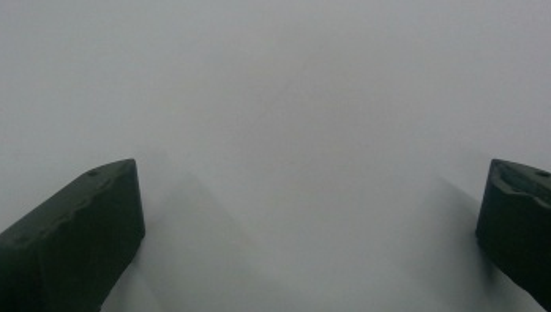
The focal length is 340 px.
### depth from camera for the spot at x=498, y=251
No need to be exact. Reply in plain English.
8 cm.

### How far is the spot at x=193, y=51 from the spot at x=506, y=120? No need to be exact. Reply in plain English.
Close to 11 cm.

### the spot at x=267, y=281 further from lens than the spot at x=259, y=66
No

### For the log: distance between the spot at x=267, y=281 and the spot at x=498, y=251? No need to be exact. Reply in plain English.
Somewhere around 6 cm.

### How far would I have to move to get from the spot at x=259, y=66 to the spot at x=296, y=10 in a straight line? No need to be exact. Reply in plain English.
Straight line: 3 cm.

